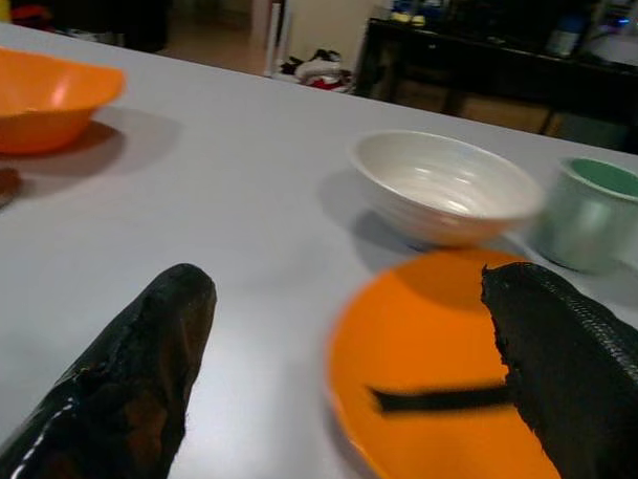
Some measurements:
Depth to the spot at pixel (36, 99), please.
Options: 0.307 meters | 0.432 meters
0.432 meters

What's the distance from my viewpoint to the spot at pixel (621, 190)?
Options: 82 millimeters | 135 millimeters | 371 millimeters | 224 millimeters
371 millimeters

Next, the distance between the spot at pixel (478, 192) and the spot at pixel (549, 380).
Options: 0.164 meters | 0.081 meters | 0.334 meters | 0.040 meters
0.334 meters

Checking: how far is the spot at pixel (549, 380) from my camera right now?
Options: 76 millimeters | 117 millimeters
76 millimeters

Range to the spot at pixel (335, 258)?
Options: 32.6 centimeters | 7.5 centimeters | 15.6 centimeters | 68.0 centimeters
32.6 centimeters

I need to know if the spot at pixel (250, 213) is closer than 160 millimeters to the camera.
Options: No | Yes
No

